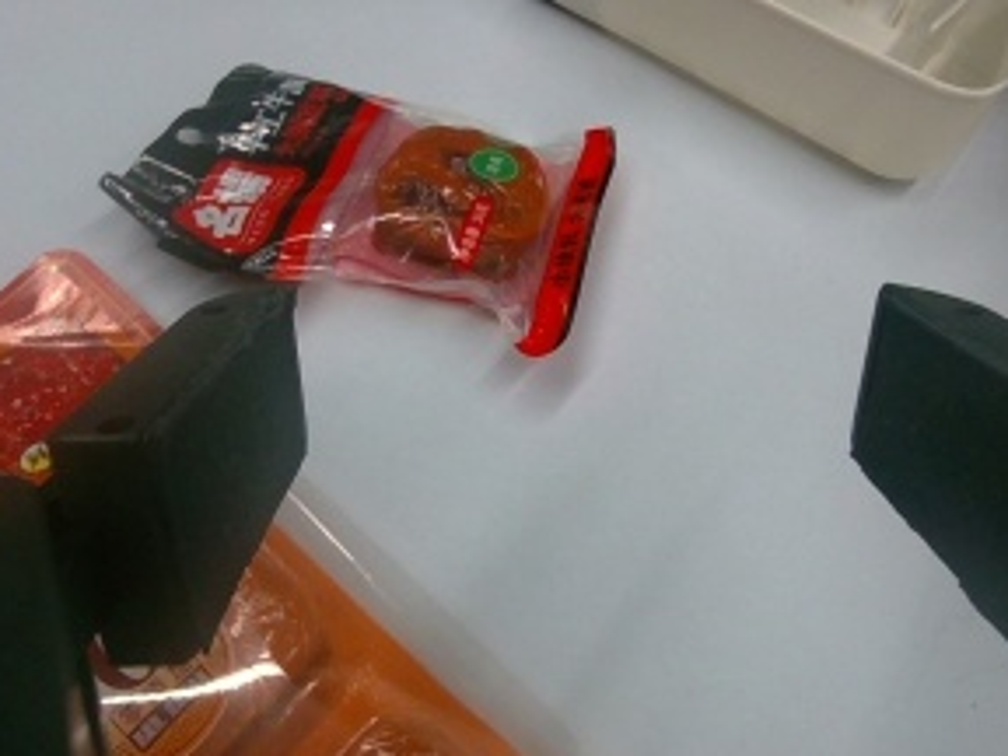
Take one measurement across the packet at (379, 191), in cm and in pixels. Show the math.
Physical size: about 15.3 cm
Edge pixels: (161, 134), (587, 247)
Size in the image = sqrt((587 - 161)^2 + (247 - 134)^2) = 441 px
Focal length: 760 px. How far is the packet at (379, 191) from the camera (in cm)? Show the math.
Depth = focal length * physical size / size in the image = 760 * 15.3 / 441 = 26.4 cm
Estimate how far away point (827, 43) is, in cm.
28.1
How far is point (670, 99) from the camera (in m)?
0.332
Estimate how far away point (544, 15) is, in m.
0.356
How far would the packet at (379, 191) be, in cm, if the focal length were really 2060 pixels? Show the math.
Depth = focal length * physical size / size in the image = 2060 * 15.3 / 441 = 71.5 cm
